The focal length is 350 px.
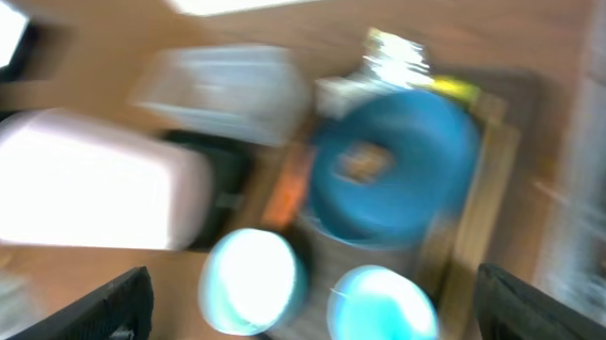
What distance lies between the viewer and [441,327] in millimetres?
321

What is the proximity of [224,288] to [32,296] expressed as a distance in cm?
57.4

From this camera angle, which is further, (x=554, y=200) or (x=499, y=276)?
(x=554, y=200)

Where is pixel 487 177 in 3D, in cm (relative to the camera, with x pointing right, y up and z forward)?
(19.7, -0.8, 36.2)

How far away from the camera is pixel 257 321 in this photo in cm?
41.4

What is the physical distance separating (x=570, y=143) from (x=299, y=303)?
13.22 inches

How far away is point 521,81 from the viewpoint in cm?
39.1

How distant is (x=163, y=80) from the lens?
698 mm

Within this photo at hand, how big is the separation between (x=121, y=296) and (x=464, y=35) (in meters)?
0.522

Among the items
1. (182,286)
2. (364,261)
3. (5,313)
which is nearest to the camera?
(364,261)

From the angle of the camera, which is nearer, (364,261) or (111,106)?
(364,261)

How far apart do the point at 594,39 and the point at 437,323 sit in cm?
35.6

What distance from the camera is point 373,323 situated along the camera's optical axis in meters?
0.309

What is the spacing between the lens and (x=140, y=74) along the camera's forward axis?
939 millimetres

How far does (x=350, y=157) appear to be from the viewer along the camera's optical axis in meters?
0.461

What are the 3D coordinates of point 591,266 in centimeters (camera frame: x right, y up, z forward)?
(24.2, -8.2, 28.0)

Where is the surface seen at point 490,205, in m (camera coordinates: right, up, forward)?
(0.192, -0.036, 0.347)

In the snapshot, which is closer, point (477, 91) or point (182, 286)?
point (477, 91)

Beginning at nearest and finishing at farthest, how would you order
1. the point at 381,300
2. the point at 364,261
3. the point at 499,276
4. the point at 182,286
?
the point at 499,276 < the point at 381,300 < the point at 364,261 < the point at 182,286

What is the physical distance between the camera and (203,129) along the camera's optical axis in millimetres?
652

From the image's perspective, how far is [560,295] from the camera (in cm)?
28.5

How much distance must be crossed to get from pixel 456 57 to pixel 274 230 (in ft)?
1.131

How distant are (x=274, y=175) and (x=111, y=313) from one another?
1.541 ft
